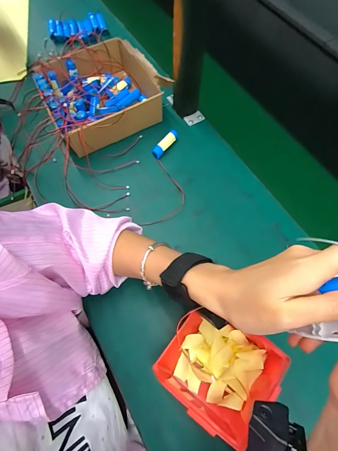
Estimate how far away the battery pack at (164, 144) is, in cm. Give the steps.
Endpoints: (176, 131), (153, 156)
True size: about 6.7 cm
Apparent size = sqrt((176 - 153)^2 + (156 - 131)^2) = 34 px
Focal length: about 250 px
Distance from the camera = focal length * true size / apparent size = 250 * 6.7 / 34 = 49.3 cm
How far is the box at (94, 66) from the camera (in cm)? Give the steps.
Endpoints: (66, 131), (172, 83)
True size: about 24.4 cm
Apparent size = sqrt((172 - 66)^2 + (131 - 83)^2) = 116 px
Distance from the camera = focal length * true size / apparent size = 250 * 24.4 / 116 = 52.6 cm
